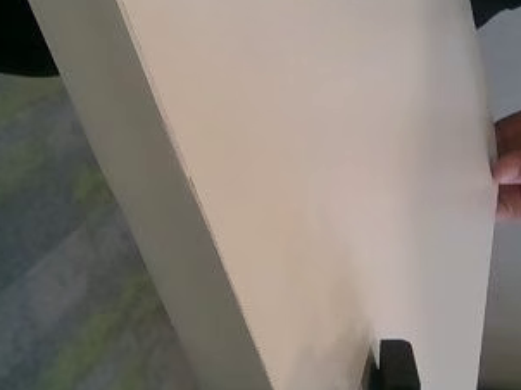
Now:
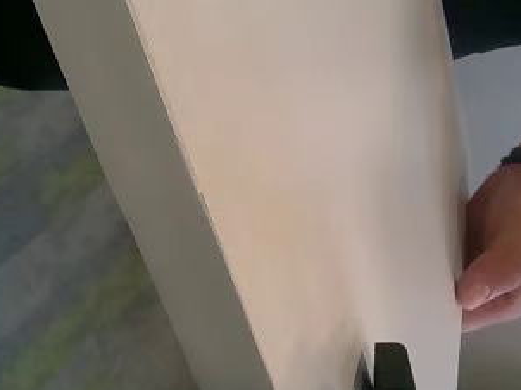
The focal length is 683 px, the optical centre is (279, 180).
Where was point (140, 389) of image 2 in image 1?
[178, 382]
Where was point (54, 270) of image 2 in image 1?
[90, 265]
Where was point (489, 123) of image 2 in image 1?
out of view
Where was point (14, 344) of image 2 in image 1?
[53, 339]
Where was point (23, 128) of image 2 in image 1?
[55, 125]
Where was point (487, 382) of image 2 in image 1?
out of view
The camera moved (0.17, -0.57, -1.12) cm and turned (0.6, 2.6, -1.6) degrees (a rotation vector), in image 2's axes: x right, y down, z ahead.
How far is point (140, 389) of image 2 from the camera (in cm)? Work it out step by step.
Match in image 1: (178, 382)
Lens distortion: small
Corrected for the turn = (178, 382) rotated by (-0.6, -2.6, 1.6) degrees = (140, 388)
Shift in y = 388 − 389 = -1 px, too small to triangulate
Estimated depth ≈ 141.9 cm
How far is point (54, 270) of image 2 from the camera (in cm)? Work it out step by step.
Match in image 1: (90, 265)
Lens distortion: small
Corrected for the turn = (90, 265) rotated by (-0.6, -2.6, 1.6) degrees = (53, 268)
Shift in y = 268 − 270 = -2 px, too small to triangulate
Estimated depth ≈ 121.6 cm
